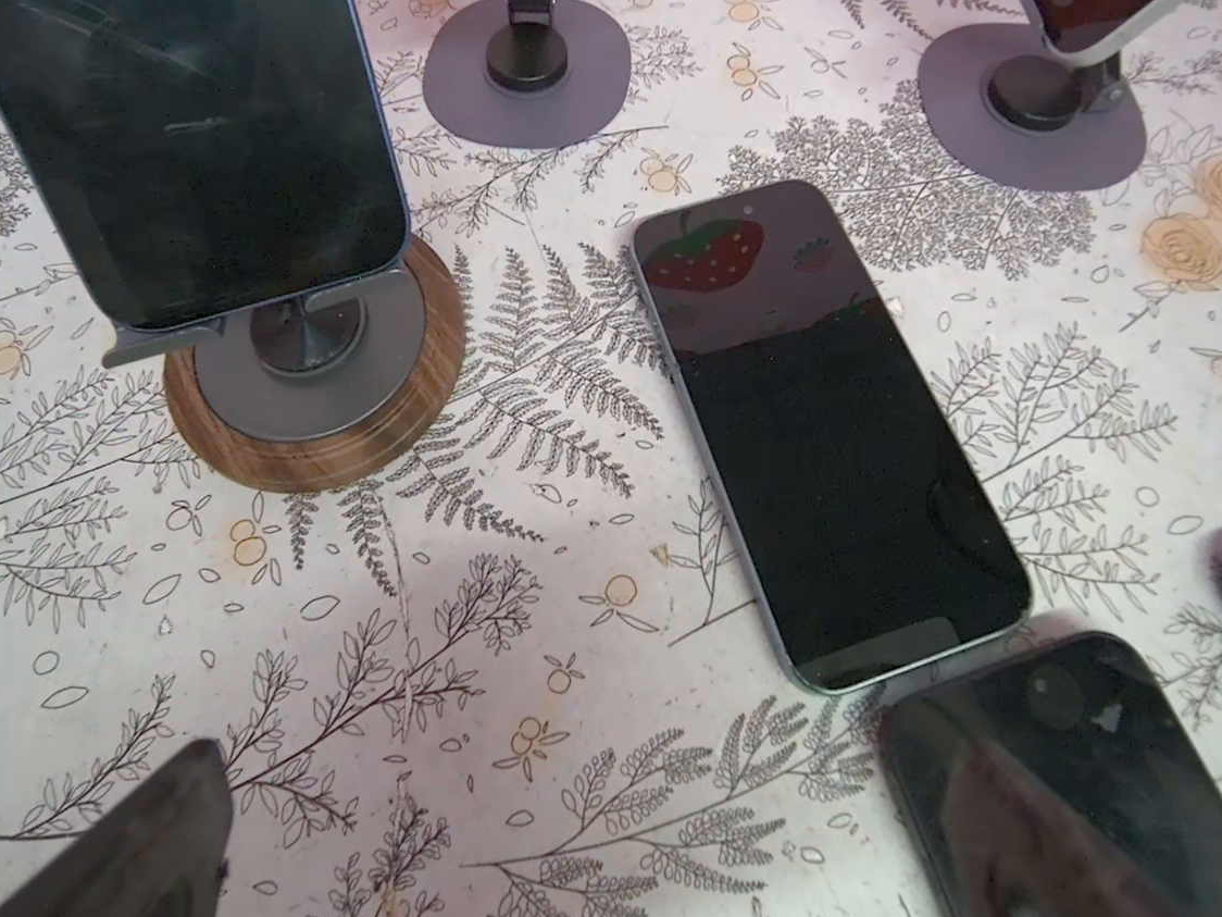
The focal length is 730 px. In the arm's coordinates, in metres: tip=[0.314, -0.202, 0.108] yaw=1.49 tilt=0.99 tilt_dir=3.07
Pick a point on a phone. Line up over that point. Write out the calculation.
Phone: at (878, 549)
Spot straight below the gripper: (590, 802)
Offset right in the image ≈ 0.080 m
Offset up in the image ≈ 0.055 m
Image right, in the arm's axes = (cos(yaw), sin(yaw)) = (cos(1.49), sin(1.49)) = (0.081, 0.997)
Image up, in the arm's axes = (-sin(yaw), cos(yaw)) = (-0.997, 0.081)
Move = offset right × image right + offset up × image up = 0.080 × (0.081, 0.997) + 0.055 × (-0.997, 0.081) = (-0.048, 0.084) m
Goal = tip + move = (0.314, -0.202) + (-0.048, 0.084) = (0.266, -0.118) m
Length of the move = √((-0.048)² + 0.084²) = 0.097 m
Lined up before the move (within 0.02 m)? 0.097 ≥ 0.02, so no
